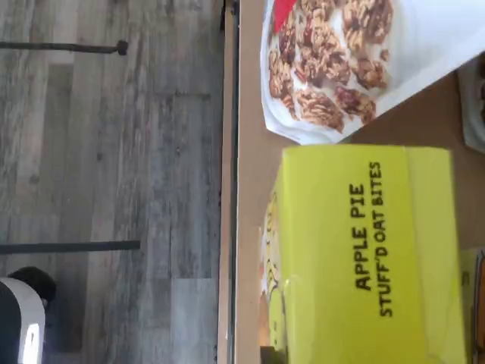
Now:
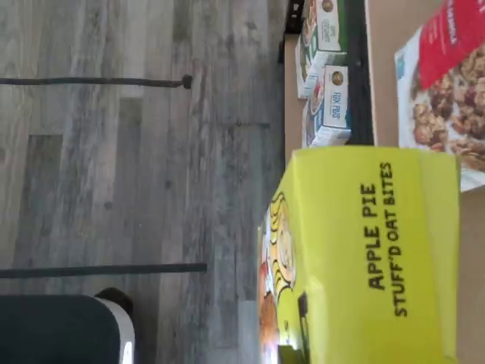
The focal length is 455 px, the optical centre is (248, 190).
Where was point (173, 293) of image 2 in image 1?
[103, 272]
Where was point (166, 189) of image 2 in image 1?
[97, 163]
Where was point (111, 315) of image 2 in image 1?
[11, 296]
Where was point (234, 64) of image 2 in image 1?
[174, 30]
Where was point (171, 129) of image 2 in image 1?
[104, 98]
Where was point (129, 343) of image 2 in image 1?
[34, 327]
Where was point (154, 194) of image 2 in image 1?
[84, 167]
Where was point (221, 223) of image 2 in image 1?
[156, 198]
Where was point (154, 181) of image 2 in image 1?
[85, 154]
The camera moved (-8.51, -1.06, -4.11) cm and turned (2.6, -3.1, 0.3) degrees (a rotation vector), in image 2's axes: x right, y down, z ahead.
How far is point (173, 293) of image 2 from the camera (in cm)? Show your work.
Same point in image 1: (103, 272)
Lens distortion: small
Without the rotation = (103, 272) rotated by (-2.6, 3.1, -0.3) degrees = (129, 293)
Parallax in x = 129 - 173 = -44 px
Pixels from centre = 129 - 248 = -119 px
Depth = (focal length * move right - pixels from centre * move ahead) / parallax = (455 * (-8.51) - (-119) * (-4.11)) / (-44) = (-3872.05 - 489.09) / (-44) = -4361.14 / (-44) = 99.1 cm
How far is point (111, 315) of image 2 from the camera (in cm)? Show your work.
Same point in image 1: (11, 296)
Lens distortion: small
Without the rotation = (11, 296) rotated by (-2.6, 3.1, -0.3) degrees = (40, 316)
Parallax in x = 40 - 111 = -71 px
Pixels from centre = 40 - 248 = -208 px
Depth = (focal length * move right - pixels from centre * move ahead) / parallax = (455 * (-8.51) - (-208) * (-4.11)) / (-71) = (-3872.05 - 854.88) / (-71) = -4726.93 / (-71) = 66.6 cm
